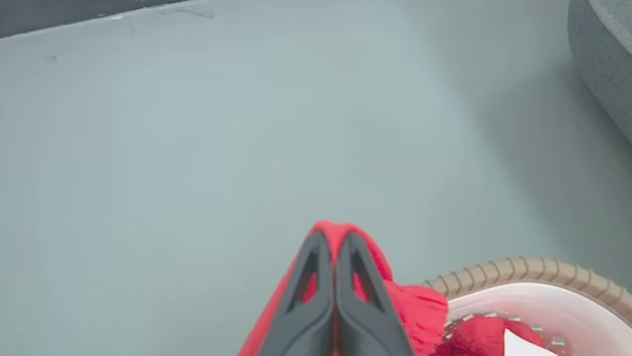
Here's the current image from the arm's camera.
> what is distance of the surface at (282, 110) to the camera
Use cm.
The depth is 48.3 cm.
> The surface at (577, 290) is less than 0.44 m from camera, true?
yep
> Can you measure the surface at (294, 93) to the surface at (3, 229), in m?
Estimated: 0.305 m.
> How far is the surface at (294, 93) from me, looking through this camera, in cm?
The depth is 49.6 cm.
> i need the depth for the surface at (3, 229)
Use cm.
It's about 39.7 cm away.
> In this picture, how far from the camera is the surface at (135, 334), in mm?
357 mm from the camera.
